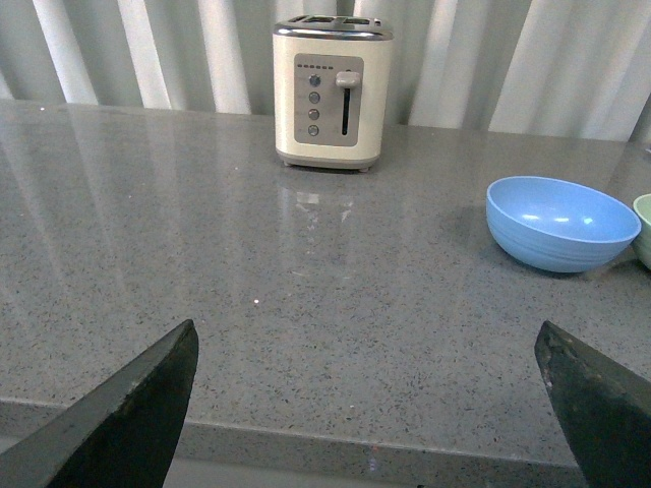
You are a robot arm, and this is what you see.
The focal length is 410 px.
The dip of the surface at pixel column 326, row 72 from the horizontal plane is 88°.
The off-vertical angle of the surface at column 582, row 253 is 14°.
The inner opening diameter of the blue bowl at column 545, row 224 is 12.7 centimetres.
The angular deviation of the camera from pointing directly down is 58°.
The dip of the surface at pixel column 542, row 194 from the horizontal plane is 72°.
